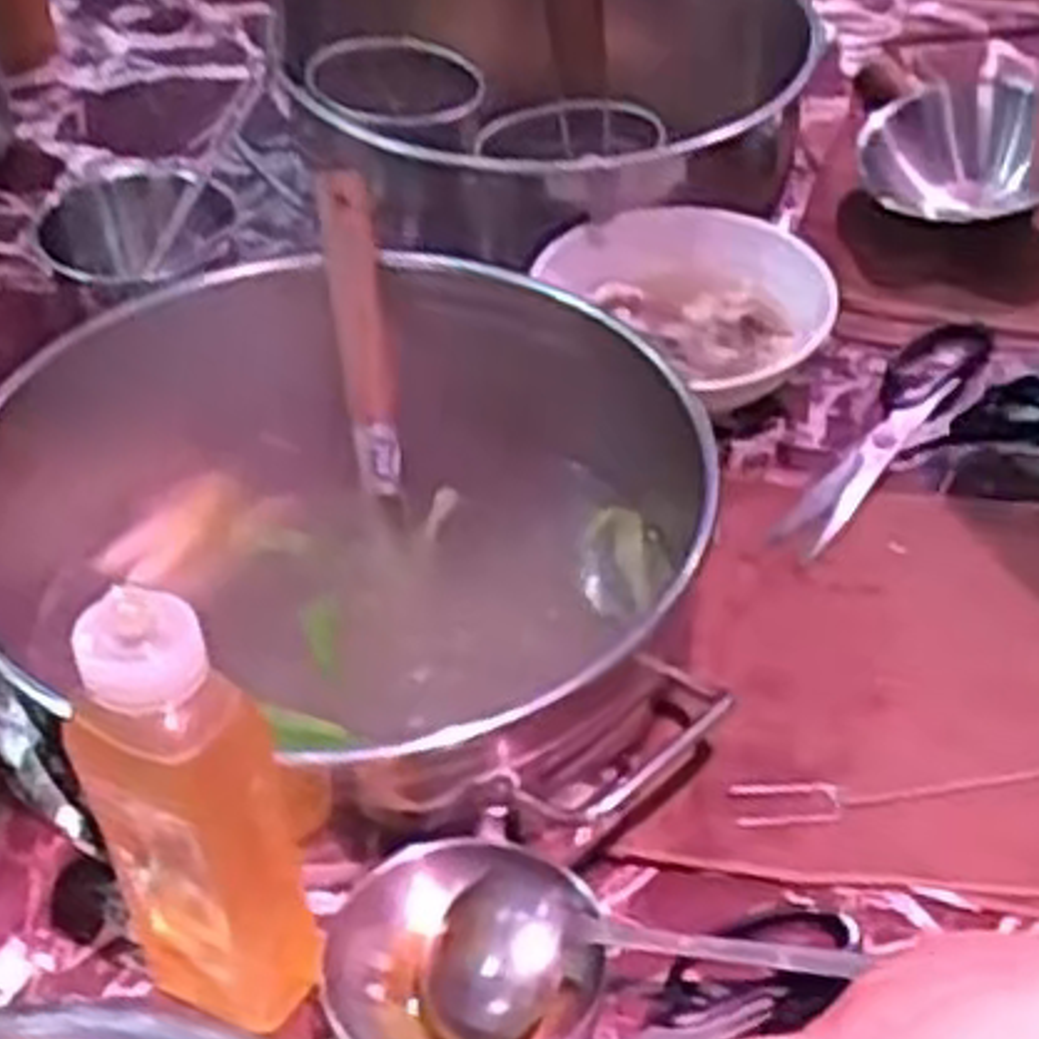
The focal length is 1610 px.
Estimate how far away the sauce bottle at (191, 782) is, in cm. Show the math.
Opposite edges: (111, 586), (273, 1035)
Physical span ≈ 18.1 cm
Span in pixels = √((273 − 111)² + (1035 − 586)²) = 477 px
Depth = focal length × physical span ÷ span in pixels = 1610 × 18.1 ÷ 477 = 61.1 cm
